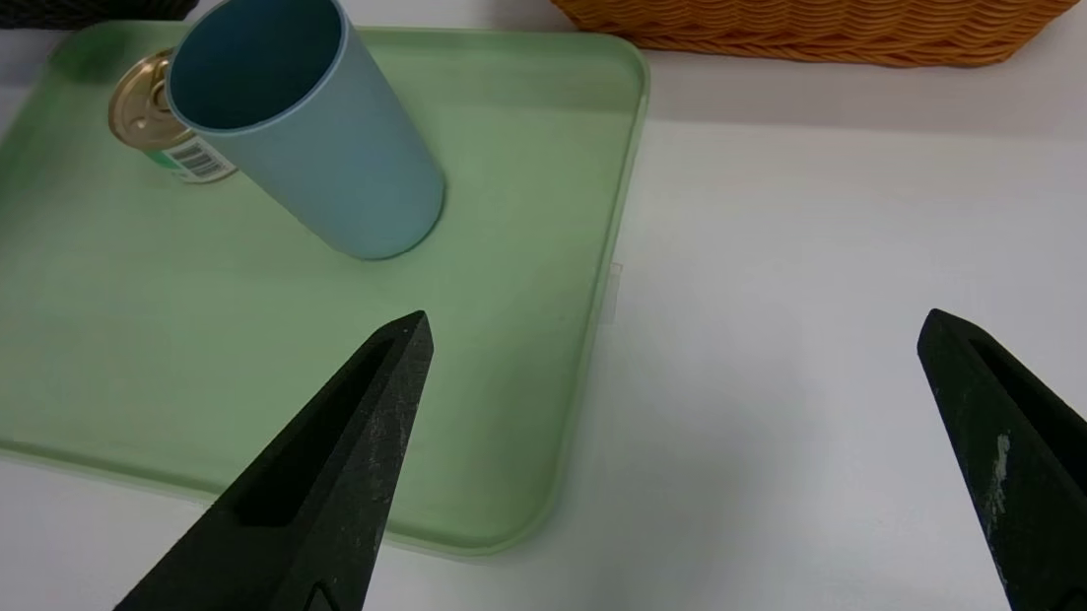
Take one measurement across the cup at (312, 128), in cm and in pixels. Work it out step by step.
True size ~ 6.7 cm
Edges: (263, 188), (371, 57)
Size in pixels = sqrt((371 - 263)**2 + (188 - 57)**2) = 170 px
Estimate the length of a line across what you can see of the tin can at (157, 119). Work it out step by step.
True size ~ 6.8 cm
Edges: (130, 68), (190, 181)
Size in pixels = sqrt((190 - 130)**2 + (181 - 68)**2) = 128 px
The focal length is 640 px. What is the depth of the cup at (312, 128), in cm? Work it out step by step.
Distance = focal length * true size / size in pixels = 640 * 6.7 / 170 = 25.2 cm
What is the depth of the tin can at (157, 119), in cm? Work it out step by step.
Distance = focal length * true size / size in pixels = 640 * 6.8 / 128 = 34.0 cm
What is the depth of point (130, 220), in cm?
35.5
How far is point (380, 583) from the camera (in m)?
0.265
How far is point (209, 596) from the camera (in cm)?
6.3
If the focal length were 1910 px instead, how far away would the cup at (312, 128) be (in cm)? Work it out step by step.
Distance = focal length * true size / size in pixels = 1910 * 6.7 / 170 = 75.3 cm
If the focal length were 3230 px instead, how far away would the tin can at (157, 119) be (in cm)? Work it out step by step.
Distance = focal length * true size / size in pixels = 3230 * 6.8 / 128 = 171.6 cm
